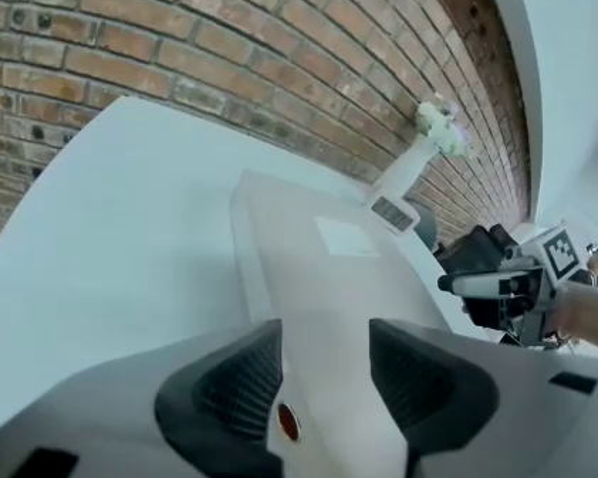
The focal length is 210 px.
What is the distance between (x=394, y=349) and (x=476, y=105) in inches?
36.07

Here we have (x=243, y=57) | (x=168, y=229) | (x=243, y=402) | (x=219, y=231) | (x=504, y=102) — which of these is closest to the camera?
(x=243, y=402)

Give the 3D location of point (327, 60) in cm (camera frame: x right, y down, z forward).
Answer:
(5.1, -38.6, 36.8)

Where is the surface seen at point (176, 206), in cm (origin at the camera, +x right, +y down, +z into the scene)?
(-14.5, -3.6, 24.1)

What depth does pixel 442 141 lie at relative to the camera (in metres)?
0.440

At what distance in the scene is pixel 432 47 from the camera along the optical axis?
363 millimetres

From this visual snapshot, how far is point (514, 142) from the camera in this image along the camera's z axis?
73.9 cm

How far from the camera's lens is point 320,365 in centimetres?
13.7

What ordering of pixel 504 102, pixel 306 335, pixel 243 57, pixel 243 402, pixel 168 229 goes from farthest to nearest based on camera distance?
pixel 504 102 > pixel 243 57 > pixel 168 229 > pixel 306 335 > pixel 243 402

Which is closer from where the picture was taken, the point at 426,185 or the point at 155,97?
the point at 155,97

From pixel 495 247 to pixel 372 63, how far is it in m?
1.691

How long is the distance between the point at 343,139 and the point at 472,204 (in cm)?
114.6

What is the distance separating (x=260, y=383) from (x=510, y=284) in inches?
11.45

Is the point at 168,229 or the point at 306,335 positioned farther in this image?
the point at 168,229

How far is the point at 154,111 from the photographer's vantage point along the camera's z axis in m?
0.333

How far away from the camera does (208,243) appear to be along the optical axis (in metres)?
0.233

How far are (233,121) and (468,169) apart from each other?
3.379ft

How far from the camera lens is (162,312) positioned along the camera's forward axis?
164 millimetres

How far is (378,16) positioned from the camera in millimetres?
300

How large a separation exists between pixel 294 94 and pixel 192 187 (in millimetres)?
320

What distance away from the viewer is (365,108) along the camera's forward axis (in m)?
0.479

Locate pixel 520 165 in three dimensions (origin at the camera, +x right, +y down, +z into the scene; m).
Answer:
(1.470, -0.460, 0.934)

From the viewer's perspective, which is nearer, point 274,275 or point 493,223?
point 274,275
